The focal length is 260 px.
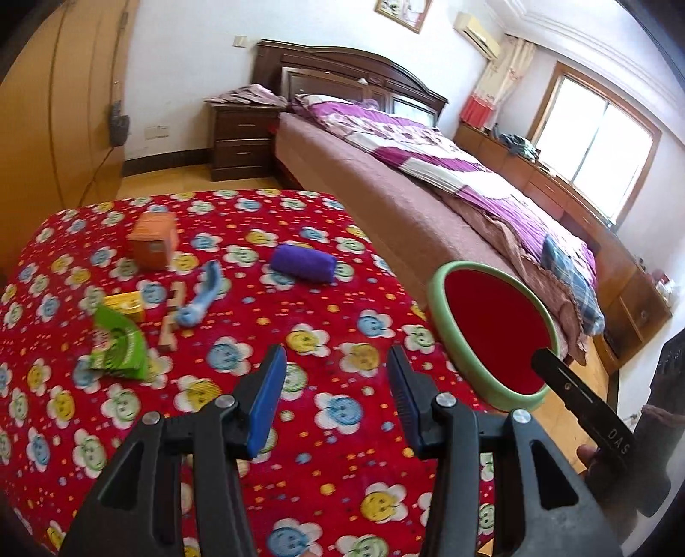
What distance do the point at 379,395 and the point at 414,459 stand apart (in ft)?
0.22

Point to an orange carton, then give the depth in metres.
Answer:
[152, 240], 0.217 metres

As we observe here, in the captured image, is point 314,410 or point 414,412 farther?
point 314,410

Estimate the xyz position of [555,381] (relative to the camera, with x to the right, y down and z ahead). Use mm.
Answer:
(140, 64, 119)

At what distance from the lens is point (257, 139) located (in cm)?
143.5

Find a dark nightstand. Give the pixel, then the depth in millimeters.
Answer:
(242, 142), 1392 millimeters

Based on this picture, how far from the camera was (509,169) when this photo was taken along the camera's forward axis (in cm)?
235.0

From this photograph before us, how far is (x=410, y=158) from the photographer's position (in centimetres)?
103.9

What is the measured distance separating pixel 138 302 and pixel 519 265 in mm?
882

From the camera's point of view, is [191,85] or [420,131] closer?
[191,85]

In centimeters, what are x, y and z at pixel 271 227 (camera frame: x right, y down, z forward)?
(-9.3, -7.6, 34.6)

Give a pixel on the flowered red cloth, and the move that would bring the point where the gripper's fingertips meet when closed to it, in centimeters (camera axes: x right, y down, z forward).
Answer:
(326, 463), offset (-1.0, 9.8, 3.2)

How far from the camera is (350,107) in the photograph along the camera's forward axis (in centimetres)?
146.1

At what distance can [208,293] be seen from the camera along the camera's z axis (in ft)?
0.76

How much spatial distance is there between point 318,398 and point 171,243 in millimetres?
222

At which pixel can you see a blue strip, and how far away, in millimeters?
[199, 300], 224 millimeters

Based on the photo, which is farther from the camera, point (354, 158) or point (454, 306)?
point (354, 158)

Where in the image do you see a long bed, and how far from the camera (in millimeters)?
[407,206], 841 millimeters

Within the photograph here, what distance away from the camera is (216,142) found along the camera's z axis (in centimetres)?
130.2

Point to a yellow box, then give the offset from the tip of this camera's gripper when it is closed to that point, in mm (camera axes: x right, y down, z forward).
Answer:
(126, 302), offset (-199, -17, 56)

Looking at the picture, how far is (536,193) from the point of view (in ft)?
7.12

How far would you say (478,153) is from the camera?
102.53 inches

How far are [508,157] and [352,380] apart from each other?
3241 mm
